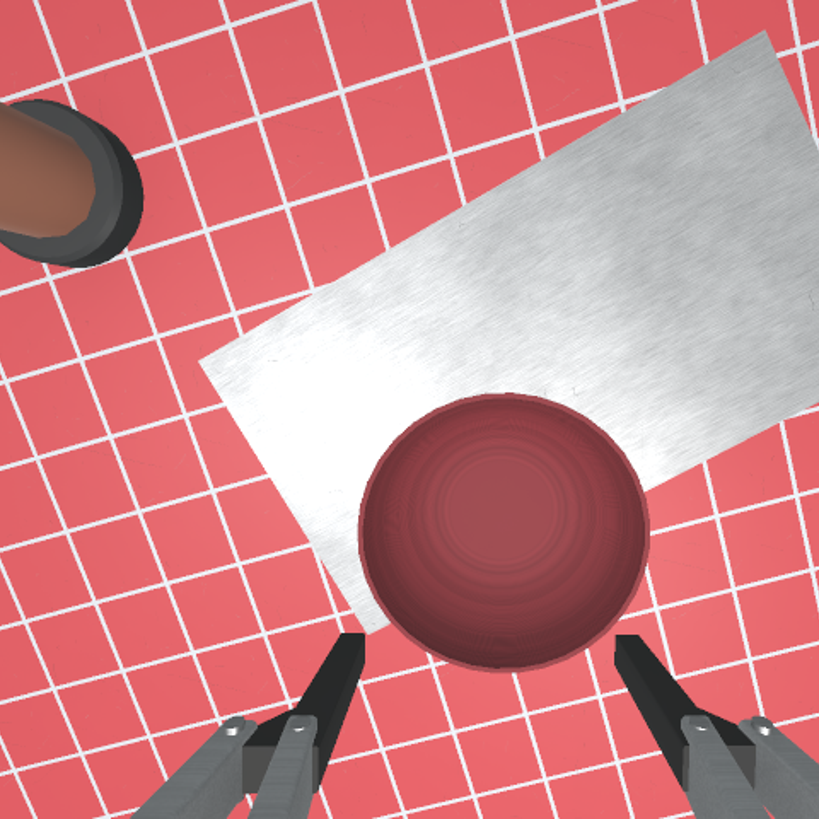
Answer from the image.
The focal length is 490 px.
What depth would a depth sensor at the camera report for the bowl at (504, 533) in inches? 12.6in
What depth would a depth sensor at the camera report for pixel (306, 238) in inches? 11.9in
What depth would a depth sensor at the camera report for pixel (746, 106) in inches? 11.3in
